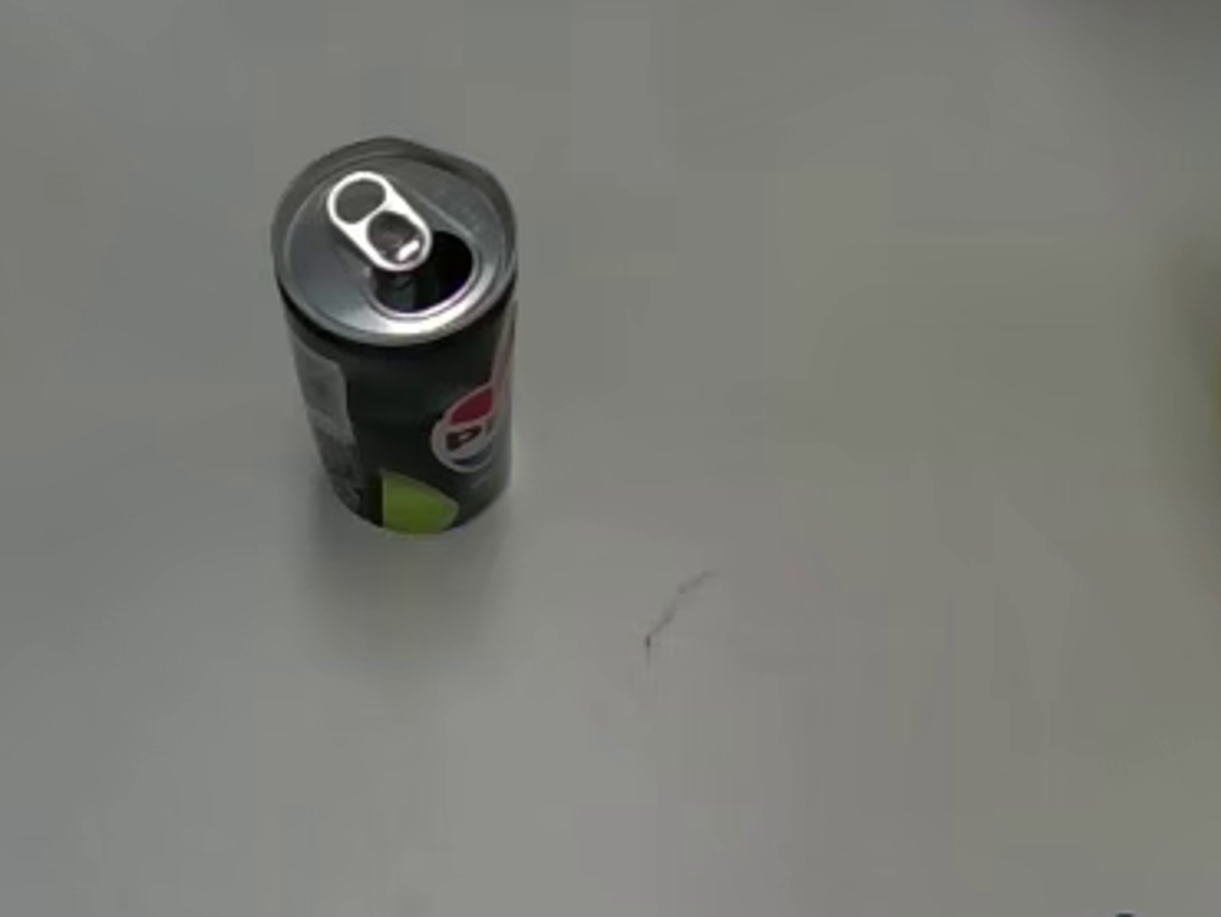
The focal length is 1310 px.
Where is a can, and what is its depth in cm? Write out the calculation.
Location: (397, 341)
Edge pixels: (292, 336), (513, 336)
Size in the image = 513 - 292 = 221 px
True size ~ 4.7 cm
Distance from the camera = focal length * true size / size in the image = 1310 * 4.7 / 221 = 27.9 cm
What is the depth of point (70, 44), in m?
0.400
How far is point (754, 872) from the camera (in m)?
0.331
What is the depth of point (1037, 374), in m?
0.397
